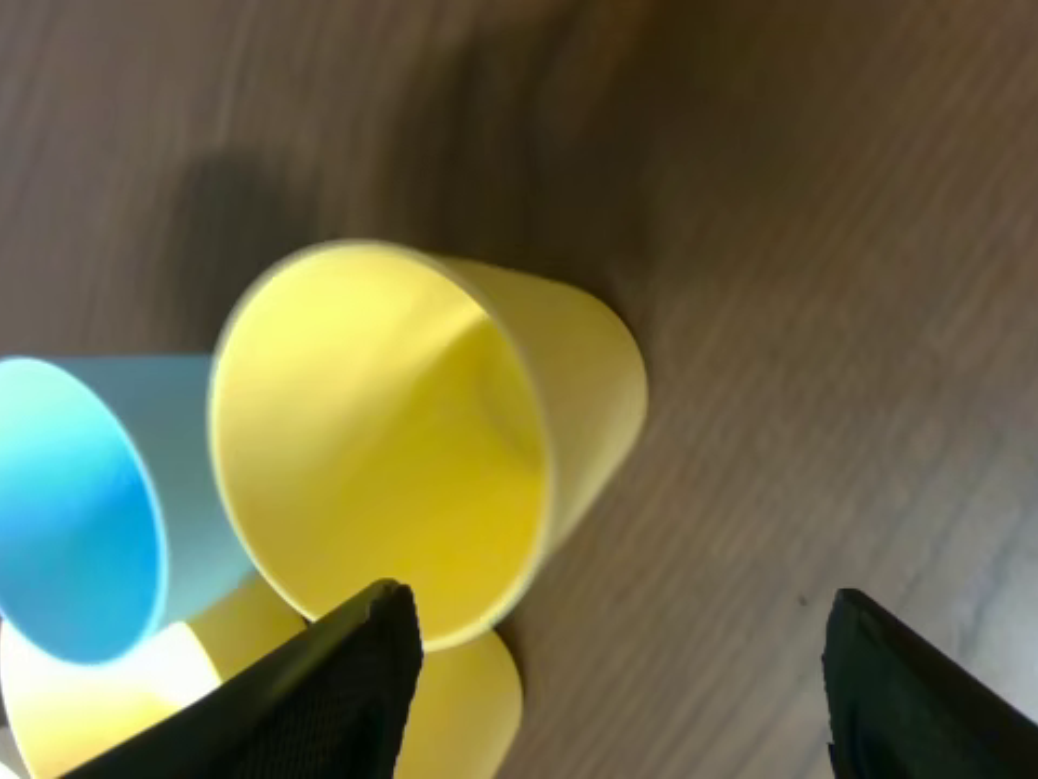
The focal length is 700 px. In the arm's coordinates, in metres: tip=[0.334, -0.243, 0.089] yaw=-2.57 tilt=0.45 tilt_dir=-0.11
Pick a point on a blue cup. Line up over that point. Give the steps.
Blue cup: pixel (107, 555)
Spot straight below the gripper: (742, 467)
Gap right in the image ≈ -0.160 m
Gap up in the image ≈ -0.025 m
Image right, in the arm's axes = (cos(yaw), sin(yaw)) = (cos(-2.57), sin(-2.57)) = (-0.841, -0.541)
Image up, in the arm's axes = (-sin(yaw), cos(yaw)) = (0.541, -0.841)
Move = gap right * image right + gap up * image up = -0.160 * (-0.841, -0.541) + (-0.025) * (0.541, -0.841) = (0.121, 0.108) m
New position = tip + move = (0.334, -0.243) + (0.121, 0.108) = (0.455, -0.135) m
Distance to move = sqrt(0.121^2 + 0.108^2) = 0.162 m
Lined up before moving (within 0.02 m)? 0.162 >= 0.02, so no
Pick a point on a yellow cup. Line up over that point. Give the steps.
Yellow cup: pixel (429, 381)
Spot straight below the gripper: (742, 467)
Gap right in the image ≈ -0.080 m
Gap up in the image ≈ 0.022 m
Image right, in the arm's axes = (cos(yaw), sin(yaw)) = (cos(-2.57), sin(-2.57)) = (-0.841, -0.541)
Image up, in the arm's axes = (-sin(yaw), cos(yaw)) = (0.541, -0.841)
Move = gap right * image right + gap up * image up = -0.080 * (-0.841, -0.541) + 0.022 * (0.541, -0.841) = (0.079, 0.025) m
New position = tip + move = (0.334, -0.243) + (0.079, 0.025) = (0.413, -0.218) m
Distance to move = sqrt(0.079^2 + 0.025^2) = 0.083 m
Lined up before moving (within 0.02 m)? 0.083 >= 0.02, so no
